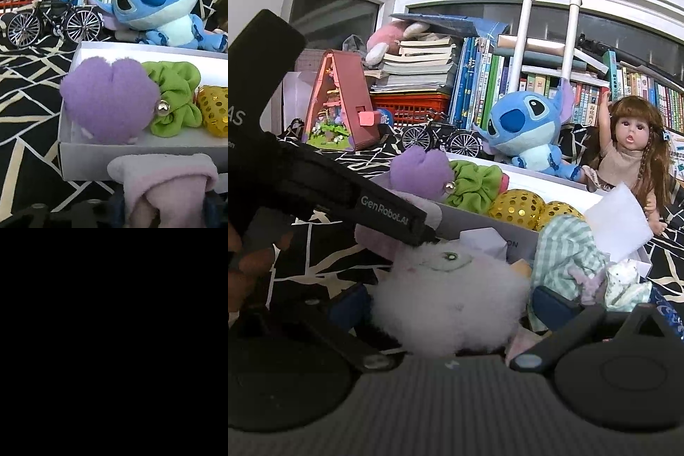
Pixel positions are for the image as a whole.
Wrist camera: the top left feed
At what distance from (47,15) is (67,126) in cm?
31.9

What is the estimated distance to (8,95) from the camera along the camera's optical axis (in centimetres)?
28.0

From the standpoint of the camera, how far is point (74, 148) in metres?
0.165

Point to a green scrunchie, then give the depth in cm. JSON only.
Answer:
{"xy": [175, 98], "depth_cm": 22.1}

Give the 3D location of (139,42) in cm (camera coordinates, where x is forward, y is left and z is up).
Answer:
(42.0, -4.0, 12.2)

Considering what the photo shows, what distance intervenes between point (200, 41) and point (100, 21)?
0.186 m

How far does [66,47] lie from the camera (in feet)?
1.442

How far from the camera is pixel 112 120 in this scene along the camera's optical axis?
19.8 cm

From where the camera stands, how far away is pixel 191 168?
4.76 inches

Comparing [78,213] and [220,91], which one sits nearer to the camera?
[78,213]

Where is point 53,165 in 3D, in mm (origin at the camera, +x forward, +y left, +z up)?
(196, 49, -39)

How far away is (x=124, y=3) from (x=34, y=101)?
0.730 ft

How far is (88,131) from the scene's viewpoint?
0.201 meters

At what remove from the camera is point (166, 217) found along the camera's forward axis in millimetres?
113

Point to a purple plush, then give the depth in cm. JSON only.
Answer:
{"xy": [107, 98], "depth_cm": 20.2}

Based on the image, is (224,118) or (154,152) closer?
(154,152)

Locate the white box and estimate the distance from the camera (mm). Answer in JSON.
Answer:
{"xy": [123, 162], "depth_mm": 140}

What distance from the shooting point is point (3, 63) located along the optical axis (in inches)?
14.27

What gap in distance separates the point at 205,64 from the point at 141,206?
307mm

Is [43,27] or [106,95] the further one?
[43,27]

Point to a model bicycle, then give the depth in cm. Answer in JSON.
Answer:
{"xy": [53, 19], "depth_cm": 44.3}

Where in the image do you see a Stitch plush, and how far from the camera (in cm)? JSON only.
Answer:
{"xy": [158, 2], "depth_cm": 36.4}
